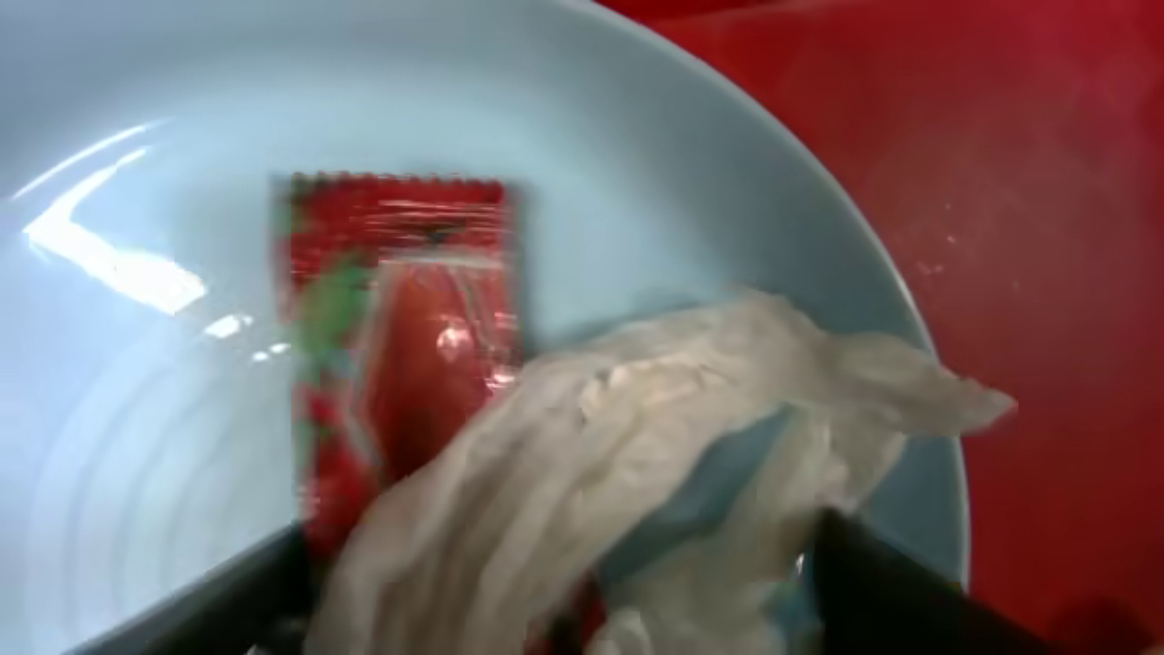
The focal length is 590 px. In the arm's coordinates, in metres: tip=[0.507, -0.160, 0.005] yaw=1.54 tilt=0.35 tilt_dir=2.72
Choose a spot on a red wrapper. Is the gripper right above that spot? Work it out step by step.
Red wrapper: pixel (393, 328)
Where the gripper would land: (576, 538)
Gap right in the image ≈ -0.027 m
Gap up in the image ≈ 0.034 m
Image right, in the arm's axes = (cos(yaw), sin(yaw)) = (cos(1.54), sin(1.54)) = (0.031, 1.000)
Image up, in the arm's axes = (-sin(yaw), cos(yaw)) = (-1.000, 0.031)
Move = gap right × image right + gap up × image up = -0.027 × (0.031, 1.000) + 0.034 × (-1.000, 0.031) = (-0.035, -0.026) m
New position = tip + move = (0.507, -0.160) + (-0.035, -0.026) = (0.472, -0.186) m
Length of the move = √((-0.035)² + (-0.026)²) = 0.044 m
Lined up (within 0.02 m)? 0.044 ≥ 0.02, so no
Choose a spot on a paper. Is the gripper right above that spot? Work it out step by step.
Paper: pixel (491, 519)
Where the gripper would land: (576, 538)
Gap right in the image ≈ -0.013 m
Gap up in the image ≈ 0.008 m
Image right, in the arm's axes = (cos(yaw), sin(yaw)) = (cos(1.54), sin(1.54)) = (0.031, 1.000)
Image up, in the arm's axes = (-sin(yaw), cos(yaw)) = (-1.000, 0.031)
Move = gap right × image right + gap up × image up = -0.013 × (0.031, 1.000) + 0.008 × (-1.000, 0.031) = (-0.008, -0.013) m
New position = tip + move = (0.507, -0.160) + (-0.008, -0.013) = (0.499, -0.173) m
Length of the move = √((-0.008)² + (-0.013)²) = 0.015 m
Lined up (within 0.02 m)? 0.015 < 0.02, so yes
